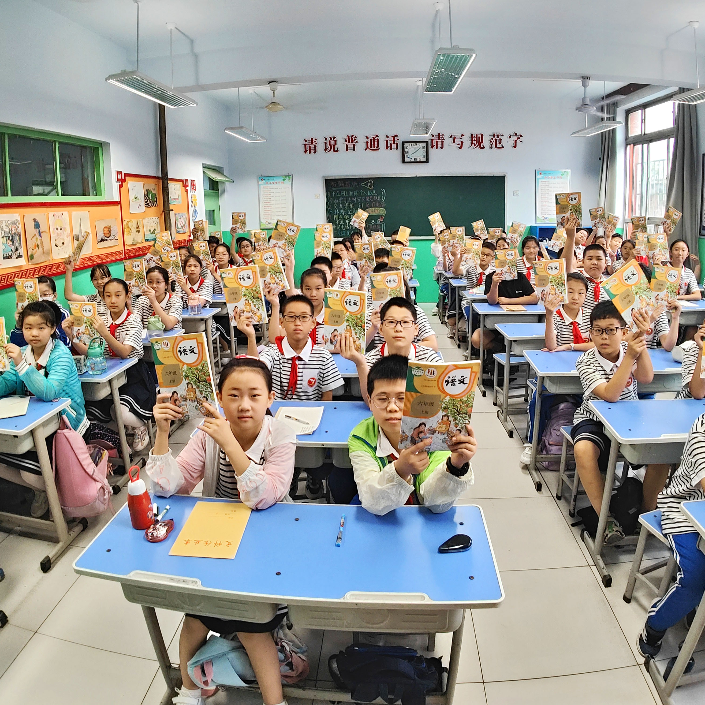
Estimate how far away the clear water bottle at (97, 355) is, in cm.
339.8
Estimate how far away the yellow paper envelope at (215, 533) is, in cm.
168.2
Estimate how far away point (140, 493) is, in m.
1.708
